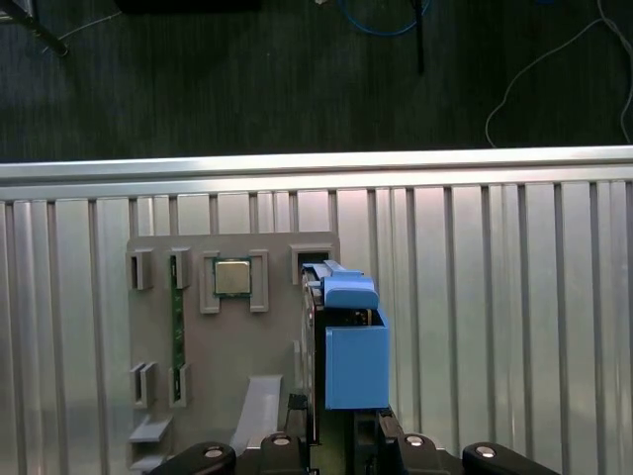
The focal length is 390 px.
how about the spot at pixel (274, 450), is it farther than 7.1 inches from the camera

No

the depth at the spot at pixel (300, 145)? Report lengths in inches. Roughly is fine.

The camera is 46 inches from the spot at pixel (300, 145).

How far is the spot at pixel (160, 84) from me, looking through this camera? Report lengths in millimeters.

Somewhere near 1156 millimeters.

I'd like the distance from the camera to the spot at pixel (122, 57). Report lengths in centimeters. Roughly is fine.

About 115 centimeters from the camera.

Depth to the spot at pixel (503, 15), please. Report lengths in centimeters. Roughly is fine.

It's 121 centimeters away.

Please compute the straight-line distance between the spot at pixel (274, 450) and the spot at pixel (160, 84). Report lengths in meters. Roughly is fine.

1.26 meters or so.

